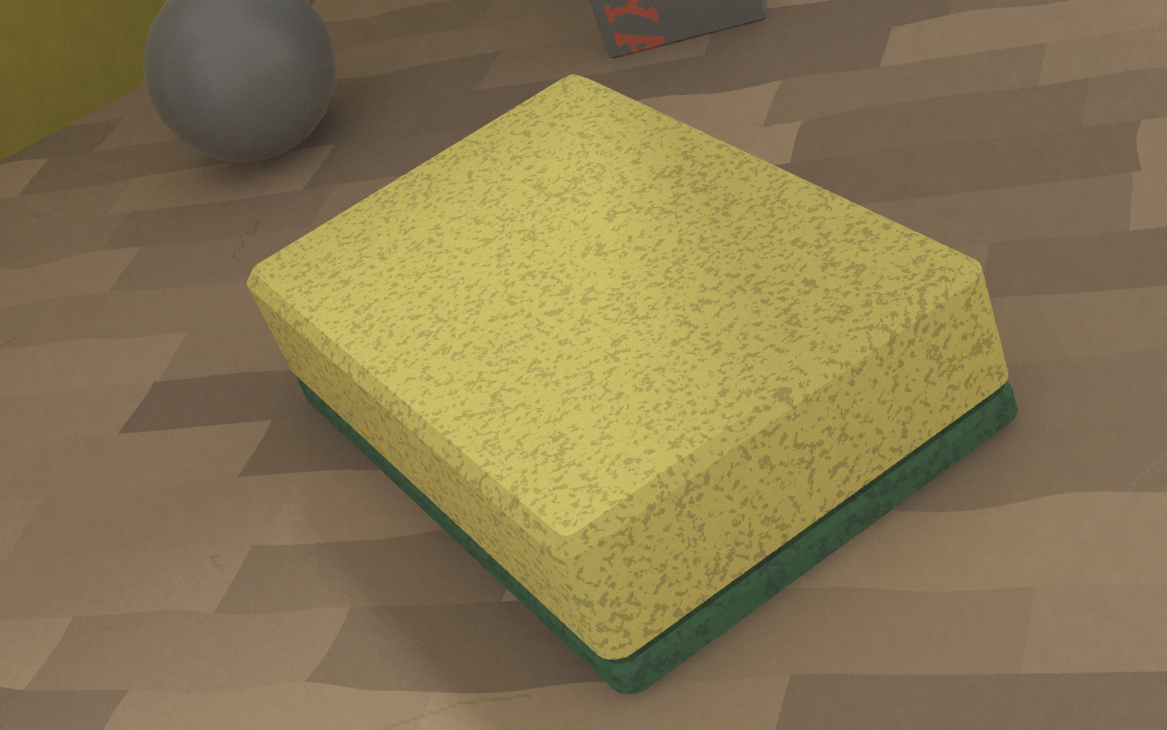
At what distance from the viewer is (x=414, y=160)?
16.26 inches

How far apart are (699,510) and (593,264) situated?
5.8cm

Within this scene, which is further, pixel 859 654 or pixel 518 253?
pixel 518 253

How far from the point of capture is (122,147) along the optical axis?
1.542 ft

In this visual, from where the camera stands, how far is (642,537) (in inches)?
9.89

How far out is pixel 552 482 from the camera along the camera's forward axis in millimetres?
258

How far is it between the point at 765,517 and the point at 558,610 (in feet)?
0.104

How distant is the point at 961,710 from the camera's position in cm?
24.2

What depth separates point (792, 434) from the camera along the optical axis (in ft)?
0.849

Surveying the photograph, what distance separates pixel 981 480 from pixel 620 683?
0.060 meters

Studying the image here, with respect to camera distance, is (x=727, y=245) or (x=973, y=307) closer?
(x=973, y=307)

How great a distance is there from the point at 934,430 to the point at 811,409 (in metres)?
0.024

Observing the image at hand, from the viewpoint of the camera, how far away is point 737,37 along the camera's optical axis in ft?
1.341

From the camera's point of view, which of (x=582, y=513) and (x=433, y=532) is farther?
(x=433, y=532)

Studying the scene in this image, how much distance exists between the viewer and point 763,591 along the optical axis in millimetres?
267

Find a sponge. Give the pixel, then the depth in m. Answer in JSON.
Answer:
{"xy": [636, 365], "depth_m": 0.273}

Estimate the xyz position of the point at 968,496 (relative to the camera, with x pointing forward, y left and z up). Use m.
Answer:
(0.273, -0.055, -0.019)

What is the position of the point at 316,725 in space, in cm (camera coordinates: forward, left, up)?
(27.9, 3.9, -5.3)
